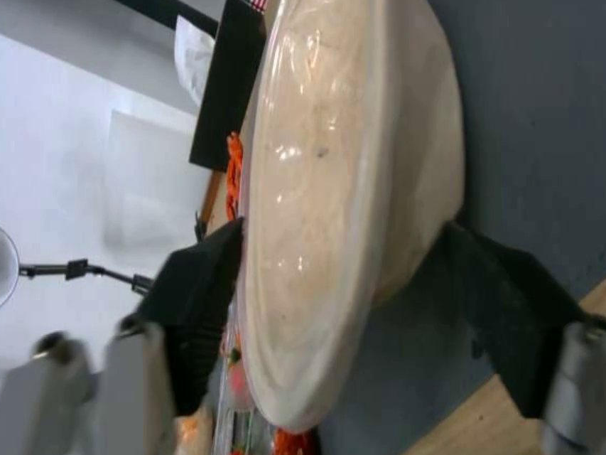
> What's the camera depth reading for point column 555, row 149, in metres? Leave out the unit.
0.112
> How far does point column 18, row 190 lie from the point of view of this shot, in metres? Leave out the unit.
0.783
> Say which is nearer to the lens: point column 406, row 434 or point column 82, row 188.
point column 406, row 434
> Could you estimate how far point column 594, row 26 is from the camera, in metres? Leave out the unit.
0.107
